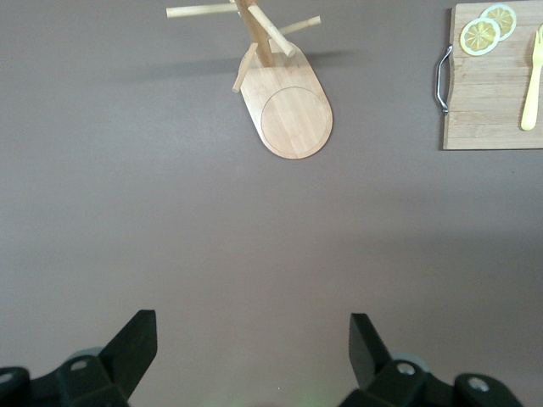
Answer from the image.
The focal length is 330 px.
<question>How much distance separates the camera from the spot at (230, 319)?
A) 66.8 cm
B) 97.2 cm
C) 46.0 cm</question>
<answer>A</answer>
<question>The spot at (148, 108) — depth?
A) 43.2 cm
B) 61.8 cm</question>
<answer>B</answer>
<question>is the spot at (513, 151) further away than 40 cm from cam
A) Yes
B) No</question>
<answer>A</answer>
<question>what is distance of the spot at (361, 58) to the camera
A) 221.4 cm
B) 57.9 cm
C) 113.2 cm</question>
<answer>B</answer>
<question>How far does the spot at (306, 145) lie from the point of view of this shot?
A) 32.6 cm
B) 59.8 cm</question>
<answer>B</answer>
<question>Using depth, how far is the spot at (148, 108) from the spot at (306, 145)?
A) 30.7 cm
B) 14.9 cm</question>
<answer>A</answer>
<question>How far from the spot at (230, 319) is the spot at (225, 49)?
A) 88.8 cm
B) 51.9 cm</question>
<answer>B</answer>
